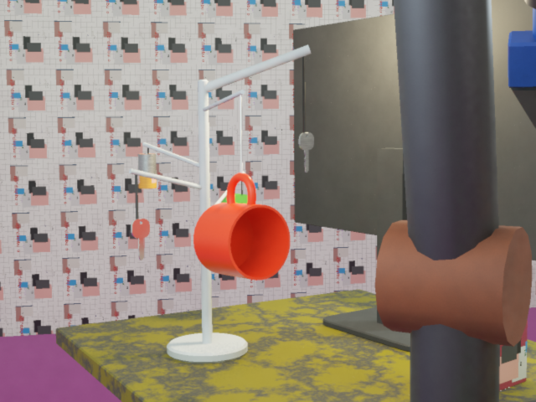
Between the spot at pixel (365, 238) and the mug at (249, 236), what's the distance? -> About 349 centimeters, straight-line.
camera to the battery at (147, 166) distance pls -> The camera is 119 centimeters from the battery at (147, 166).
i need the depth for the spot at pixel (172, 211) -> Estimated at 428 centimeters.
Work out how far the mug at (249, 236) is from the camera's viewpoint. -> 104 centimeters, roughly.
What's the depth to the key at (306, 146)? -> 114 centimeters or so.
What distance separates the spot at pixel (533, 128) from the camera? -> Close to 106 centimeters.
